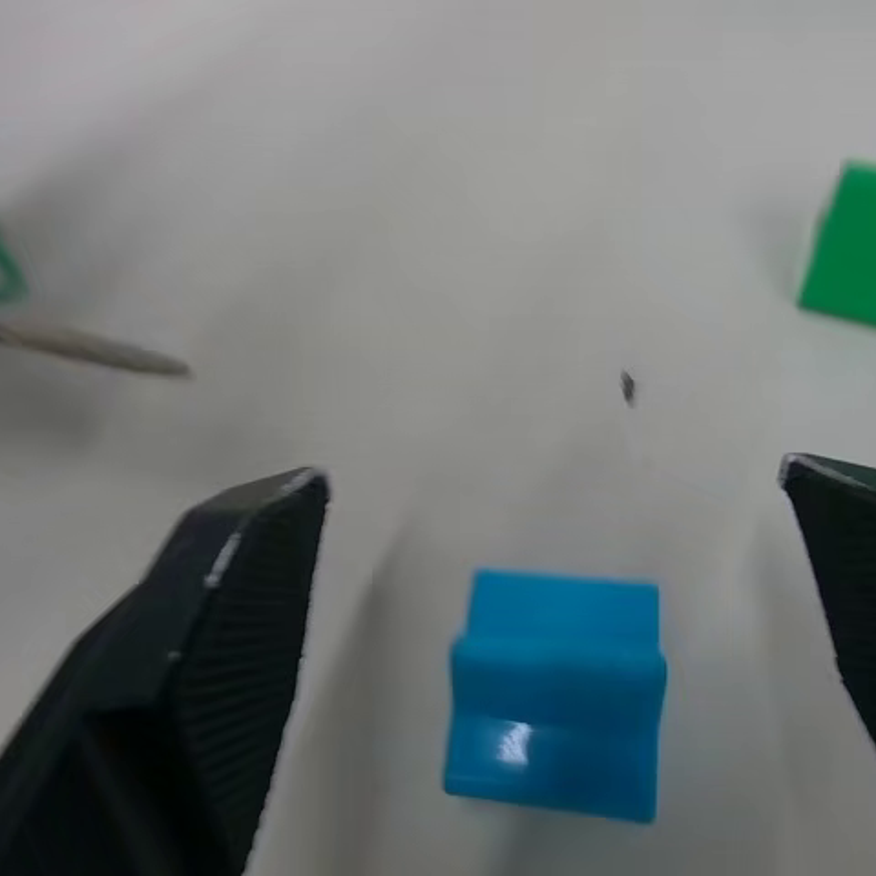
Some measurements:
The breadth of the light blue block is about three centimetres.
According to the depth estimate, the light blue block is ten centimetres from the camera.
